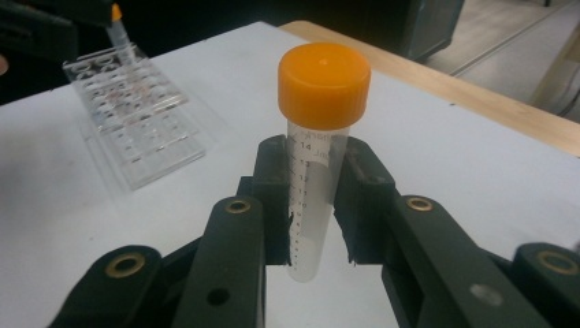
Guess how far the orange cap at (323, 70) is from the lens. I'd estimate 6.1 centimeters.
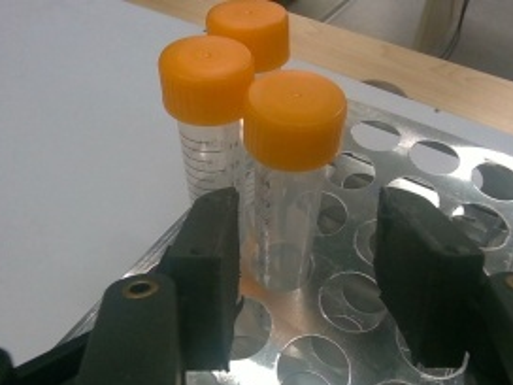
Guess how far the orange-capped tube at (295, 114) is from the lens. I'd estimate 7.8 centimeters.
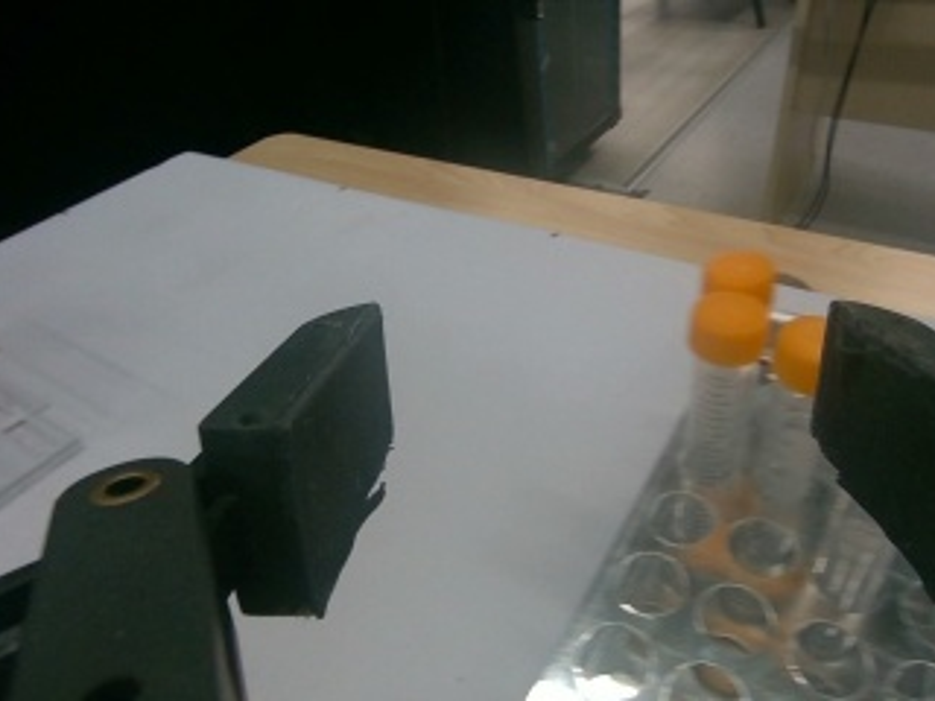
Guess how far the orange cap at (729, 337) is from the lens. I'd estimate 16.4 centimeters.
